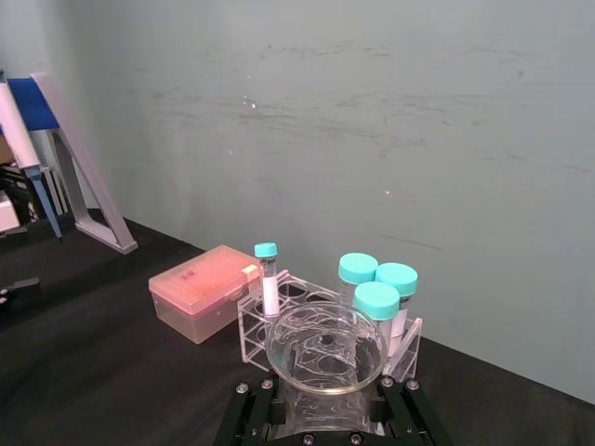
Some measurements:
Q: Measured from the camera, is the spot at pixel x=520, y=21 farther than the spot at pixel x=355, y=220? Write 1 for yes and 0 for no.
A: 0
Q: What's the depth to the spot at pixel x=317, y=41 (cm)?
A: About 65.7 centimeters.
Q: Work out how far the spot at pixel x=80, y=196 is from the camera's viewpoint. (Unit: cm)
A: It's 67.0 centimeters away.
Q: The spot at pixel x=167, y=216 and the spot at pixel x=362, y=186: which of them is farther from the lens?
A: Looks like the spot at pixel x=167, y=216.
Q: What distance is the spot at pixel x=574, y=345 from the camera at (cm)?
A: It's about 57.9 centimeters away.
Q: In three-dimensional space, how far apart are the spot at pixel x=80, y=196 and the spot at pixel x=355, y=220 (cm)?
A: That's roughly 52.5 centimeters.
